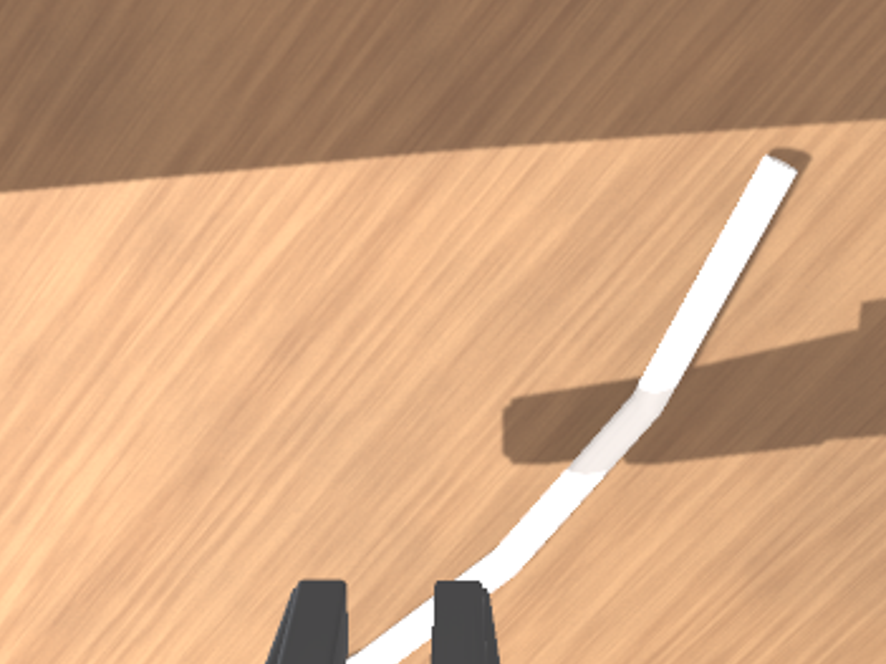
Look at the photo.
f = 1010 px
1. fingertips to the surface at (117, 61) under 6.2 centimeters? Write 1 for yes and 0 for no.
0
2. left or right of the gripper, the surface at (528, 109)? Tell me briefly.
Right.
3. How far ahead along the tool axis is the surface at (61, 299) from the TCP? Tell me briefly.
Something like 5 centimeters.
4. Advance the TCP 2 centimeters along its approach direction: would it remain short of the surface at (528, 109)? Write 1 for yes and 0 for no.
1
